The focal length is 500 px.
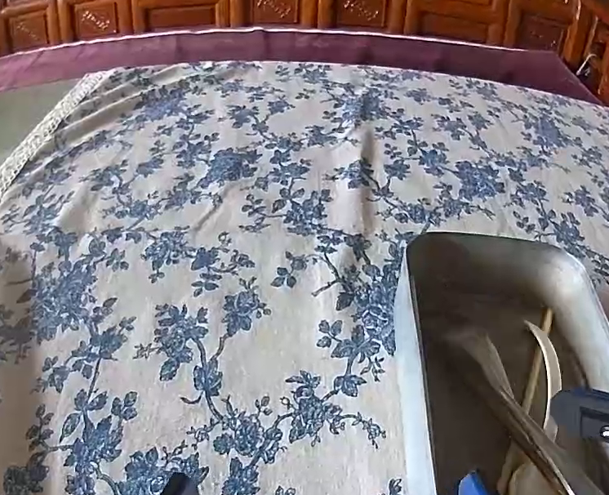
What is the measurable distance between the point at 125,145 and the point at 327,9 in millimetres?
911

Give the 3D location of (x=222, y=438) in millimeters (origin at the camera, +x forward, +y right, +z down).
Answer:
(254, -45, 101)

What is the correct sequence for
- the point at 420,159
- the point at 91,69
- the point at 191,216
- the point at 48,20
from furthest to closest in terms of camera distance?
the point at 48,20 → the point at 91,69 → the point at 420,159 → the point at 191,216

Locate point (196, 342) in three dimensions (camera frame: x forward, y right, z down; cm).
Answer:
(30.4, -6.8, 5.8)

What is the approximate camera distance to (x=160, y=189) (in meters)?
0.432

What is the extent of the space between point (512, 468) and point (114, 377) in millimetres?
236

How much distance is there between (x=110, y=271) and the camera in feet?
1.158

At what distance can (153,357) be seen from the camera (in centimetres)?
29.5

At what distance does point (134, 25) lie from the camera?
123.2cm

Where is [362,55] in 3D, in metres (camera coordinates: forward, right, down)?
(1.043, 0.119, -0.425)

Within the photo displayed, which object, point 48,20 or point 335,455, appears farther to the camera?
point 48,20

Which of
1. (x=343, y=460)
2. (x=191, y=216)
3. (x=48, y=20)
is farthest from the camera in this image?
(x=48, y=20)

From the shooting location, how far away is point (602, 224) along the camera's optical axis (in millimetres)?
425

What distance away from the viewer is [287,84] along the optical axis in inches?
24.16

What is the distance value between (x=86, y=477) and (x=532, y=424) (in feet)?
0.804

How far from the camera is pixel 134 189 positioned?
43.4 cm

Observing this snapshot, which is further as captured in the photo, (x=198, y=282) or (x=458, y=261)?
(x=198, y=282)

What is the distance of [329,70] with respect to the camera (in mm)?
655

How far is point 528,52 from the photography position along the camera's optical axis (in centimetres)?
117.4

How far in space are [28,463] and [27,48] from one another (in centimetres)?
140.8

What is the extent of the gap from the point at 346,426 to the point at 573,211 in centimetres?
32.3

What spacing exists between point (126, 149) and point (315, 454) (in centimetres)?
37.5

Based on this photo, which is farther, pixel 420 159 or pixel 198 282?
pixel 420 159
